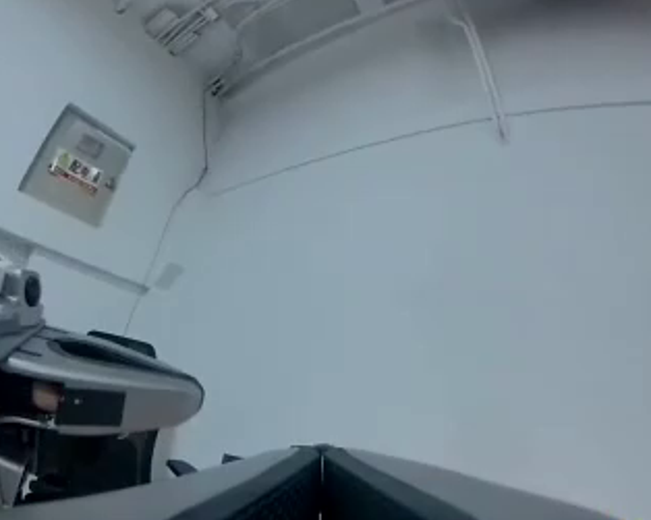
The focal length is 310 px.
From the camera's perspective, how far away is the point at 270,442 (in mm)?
1021

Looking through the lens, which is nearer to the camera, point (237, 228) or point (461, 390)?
point (461, 390)

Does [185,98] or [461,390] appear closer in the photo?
[461,390]

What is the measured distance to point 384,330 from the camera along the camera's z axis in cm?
98.8

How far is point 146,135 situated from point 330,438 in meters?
1.939

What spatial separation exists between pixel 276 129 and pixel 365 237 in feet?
3.250

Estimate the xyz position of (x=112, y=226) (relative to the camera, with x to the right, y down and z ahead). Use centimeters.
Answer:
(-119.4, -21.6, 157.7)

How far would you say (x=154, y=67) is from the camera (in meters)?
1.757

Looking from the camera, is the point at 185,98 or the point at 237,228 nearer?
the point at 237,228

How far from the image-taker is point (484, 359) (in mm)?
799

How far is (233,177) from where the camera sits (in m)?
1.805

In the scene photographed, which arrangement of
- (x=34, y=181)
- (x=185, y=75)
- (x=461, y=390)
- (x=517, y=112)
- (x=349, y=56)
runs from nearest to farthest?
(x=461, y=390), (x=517, y=112), (x=34, y=181), (x=349, y=56), (x=185, y=75)

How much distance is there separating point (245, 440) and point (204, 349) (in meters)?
0.503

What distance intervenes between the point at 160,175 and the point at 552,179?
1993 mm

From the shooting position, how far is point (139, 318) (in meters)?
1.661

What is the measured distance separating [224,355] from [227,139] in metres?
1.454

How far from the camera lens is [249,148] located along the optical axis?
1.839 meters

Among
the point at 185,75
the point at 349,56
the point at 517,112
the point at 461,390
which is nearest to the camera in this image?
the point at 461,390

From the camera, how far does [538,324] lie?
760 mm

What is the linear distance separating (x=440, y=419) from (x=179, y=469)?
0.877 metres

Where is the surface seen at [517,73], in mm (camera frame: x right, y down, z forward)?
(766, -771, 1090)

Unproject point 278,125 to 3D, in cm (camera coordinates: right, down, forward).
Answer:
(-26.5, -78.6, 177.0)

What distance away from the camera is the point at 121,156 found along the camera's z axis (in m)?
1.611
